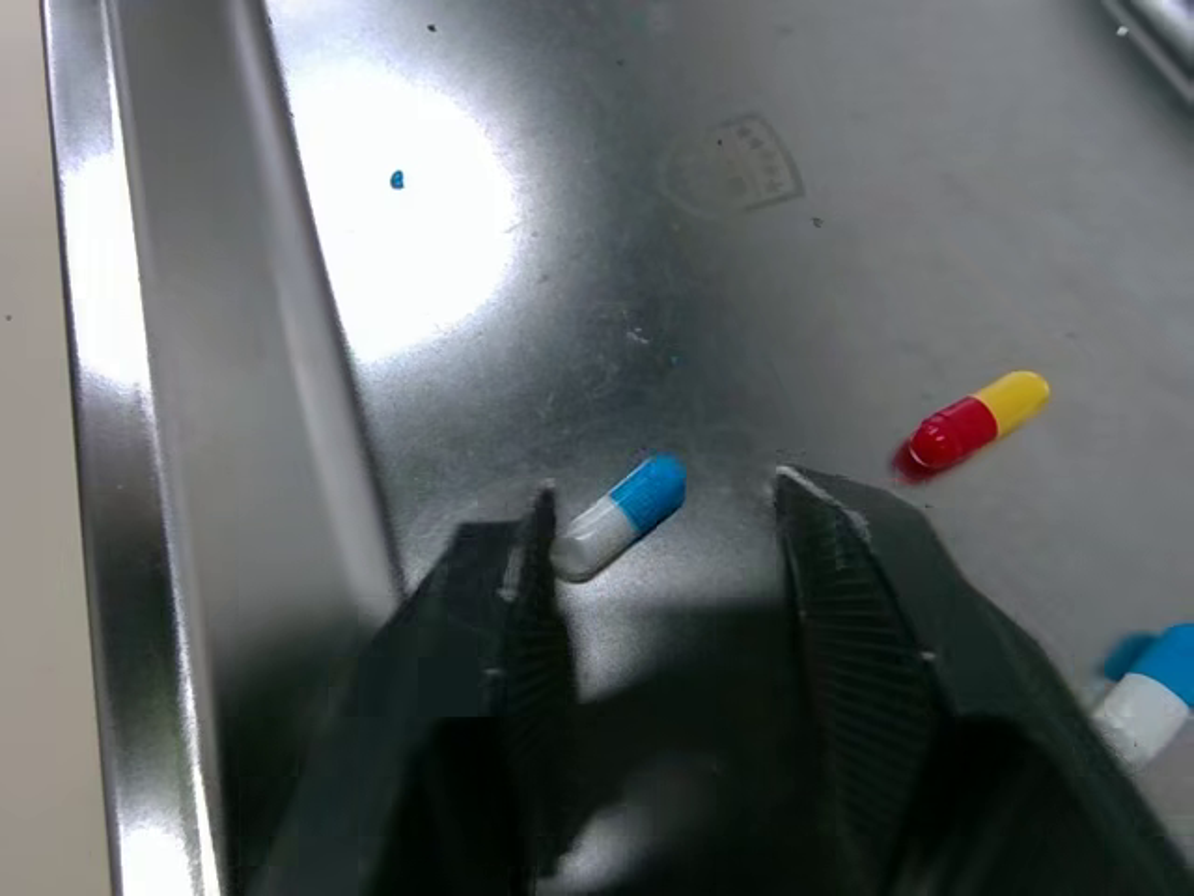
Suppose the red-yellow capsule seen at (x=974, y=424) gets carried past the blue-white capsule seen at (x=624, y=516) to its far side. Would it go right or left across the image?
left

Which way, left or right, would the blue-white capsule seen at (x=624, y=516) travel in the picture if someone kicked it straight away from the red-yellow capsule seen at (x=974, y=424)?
left

